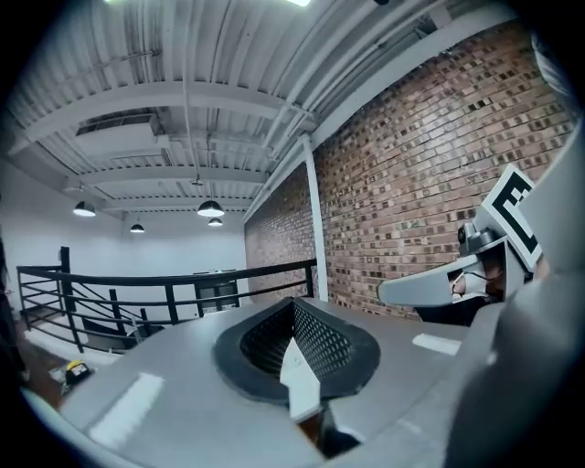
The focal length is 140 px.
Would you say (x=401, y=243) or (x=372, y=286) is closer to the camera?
(x=401, y=243)

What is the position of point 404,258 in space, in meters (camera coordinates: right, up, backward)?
(0.816, -0.192, -0.835)

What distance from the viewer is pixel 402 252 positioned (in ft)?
2.783

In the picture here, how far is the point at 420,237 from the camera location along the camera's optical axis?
73.9 centimetres

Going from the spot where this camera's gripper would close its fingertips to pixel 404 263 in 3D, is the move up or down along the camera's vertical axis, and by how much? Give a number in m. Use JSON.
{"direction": "down", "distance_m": 0.179}

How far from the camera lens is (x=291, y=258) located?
7.803 feet

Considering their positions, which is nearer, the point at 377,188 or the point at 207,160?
the point at 377,188

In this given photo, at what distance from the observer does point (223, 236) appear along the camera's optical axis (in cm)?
591.8

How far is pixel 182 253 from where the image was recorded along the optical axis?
4.925 meters

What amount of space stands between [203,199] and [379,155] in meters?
5.038

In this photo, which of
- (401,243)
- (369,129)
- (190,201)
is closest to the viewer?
(401,243)

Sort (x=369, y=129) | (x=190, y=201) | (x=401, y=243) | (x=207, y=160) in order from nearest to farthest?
(x=401, y=243) < (x=369, y=129) < (x=207, y=160) < (x=190, y=201)

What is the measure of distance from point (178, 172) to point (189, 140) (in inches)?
56.37

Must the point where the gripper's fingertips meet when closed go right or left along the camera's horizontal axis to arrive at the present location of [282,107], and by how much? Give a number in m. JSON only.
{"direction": "left", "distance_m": 0.106}

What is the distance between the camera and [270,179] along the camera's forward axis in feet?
8.987

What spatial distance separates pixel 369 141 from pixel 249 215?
4772 millimetres

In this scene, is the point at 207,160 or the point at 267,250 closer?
the point at 207,160

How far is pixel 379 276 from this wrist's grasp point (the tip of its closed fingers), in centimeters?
119.4

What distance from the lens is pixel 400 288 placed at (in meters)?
0.099

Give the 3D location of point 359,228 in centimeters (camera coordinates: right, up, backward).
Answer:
(61.8, 2.7, -119.0)

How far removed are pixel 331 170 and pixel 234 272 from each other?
148.3 centimetres

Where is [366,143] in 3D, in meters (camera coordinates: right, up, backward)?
(0.670, 0.807, -1.040)

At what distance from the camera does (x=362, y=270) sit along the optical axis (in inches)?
45.79

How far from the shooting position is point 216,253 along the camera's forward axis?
5.707m

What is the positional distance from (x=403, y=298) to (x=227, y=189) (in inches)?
184.18

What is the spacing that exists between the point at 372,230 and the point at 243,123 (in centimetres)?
226.8

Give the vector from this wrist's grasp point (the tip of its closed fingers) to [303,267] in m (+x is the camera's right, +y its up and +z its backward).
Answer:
(0.117, -0.352, -1.434)
